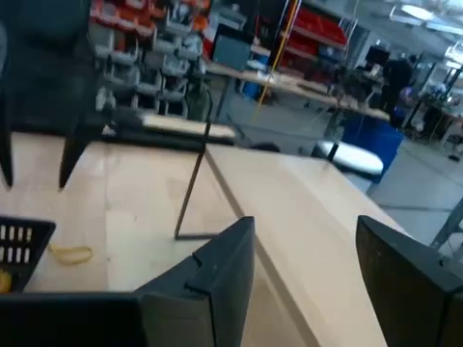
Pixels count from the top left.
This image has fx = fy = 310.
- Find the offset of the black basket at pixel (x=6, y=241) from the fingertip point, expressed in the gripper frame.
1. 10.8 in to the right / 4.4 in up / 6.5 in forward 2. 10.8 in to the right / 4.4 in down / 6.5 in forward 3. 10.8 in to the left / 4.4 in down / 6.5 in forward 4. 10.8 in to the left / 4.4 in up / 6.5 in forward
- 3.
